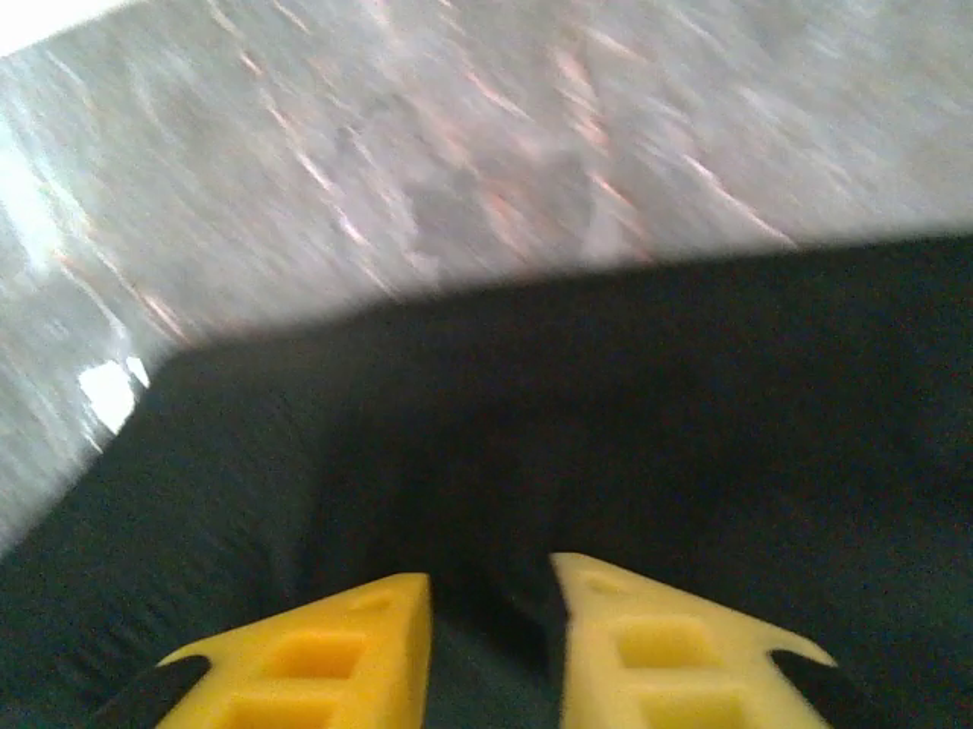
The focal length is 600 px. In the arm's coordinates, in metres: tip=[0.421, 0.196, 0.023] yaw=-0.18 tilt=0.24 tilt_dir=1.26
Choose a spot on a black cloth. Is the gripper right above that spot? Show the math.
Black cloth: pixel (741, 432)
Going straight down, the gripper lands at: (486, 587)
Error right in the picture ~ 0.039 m
Error up in the picture ~ 0.024 m
Picture right, in the arm's axes = (cos(yaw), sin(yaw)) = (cos(-0.18), sin(-0.18)) = (0.984, -0.179)
Picture up, in the arm's axes = (-sin(yaw), cos(yaw)) = (0.179, 0.984)
Move = error right * picture right + error up * picture up = 0.039 * (0.984, -0.179) + 0.024 * (0.179, 0.984) = (0.043, 0.017) m
Goal = tip + move = (0.421, 0.196) + (0.043, 0.017) = (0.464, 0.213) m
Length of the move = sqrt(0.043**2 + 0.017**2) = 0.046 m
Lined up (within 0.02 m)? 0.046 >= 0.02, so no
